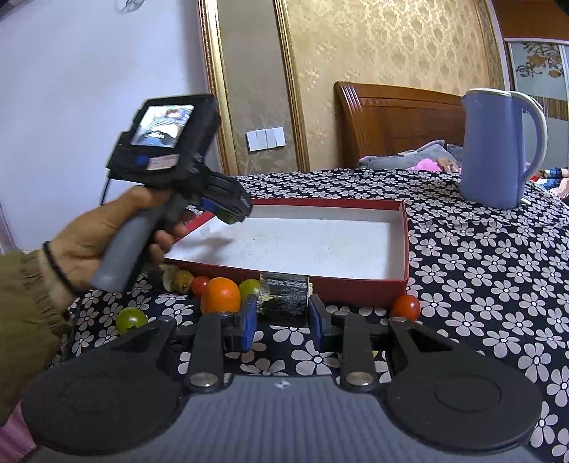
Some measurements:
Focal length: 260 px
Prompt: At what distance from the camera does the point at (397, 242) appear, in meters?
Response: Roughly 0.319 m.

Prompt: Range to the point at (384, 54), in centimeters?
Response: Roughly 123.6 cm.

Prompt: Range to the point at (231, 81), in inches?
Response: Roughly 39.4 in.

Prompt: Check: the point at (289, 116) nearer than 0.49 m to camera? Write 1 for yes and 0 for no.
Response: 0

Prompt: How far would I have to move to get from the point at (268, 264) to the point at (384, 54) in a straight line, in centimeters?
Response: Roughly 158.3 cm.

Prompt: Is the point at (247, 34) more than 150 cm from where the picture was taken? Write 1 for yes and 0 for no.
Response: 0

